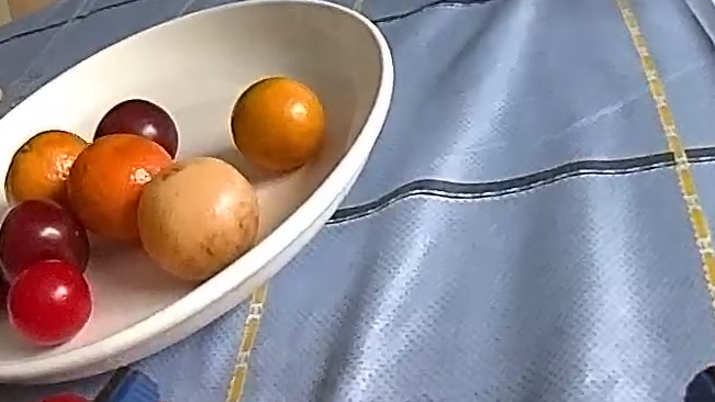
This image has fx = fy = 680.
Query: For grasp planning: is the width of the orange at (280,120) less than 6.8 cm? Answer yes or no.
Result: Yes
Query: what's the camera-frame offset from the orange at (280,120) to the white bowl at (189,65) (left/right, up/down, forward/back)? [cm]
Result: Left: 8 cm, up: 4 cm, forward: 11 cm
